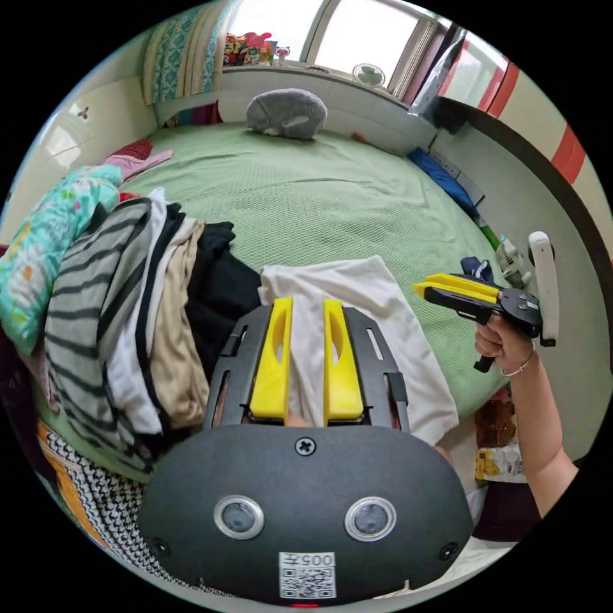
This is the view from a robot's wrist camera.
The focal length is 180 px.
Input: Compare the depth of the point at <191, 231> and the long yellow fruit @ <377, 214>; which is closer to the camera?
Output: I don't see a long yellow fruit.
Input: please estimate depth for the point at <430, 414>
(in m)
Output: approx. 0.227 m
Input: What is the distance between the camera and the green bed @ <319, 191>? (in m)
Output: approx. 0.396 m
Input: Is the point at <187, 204> farther from the camera than the point at <305, 149>, or is it the other way around?
Output: the point at <305, 149>
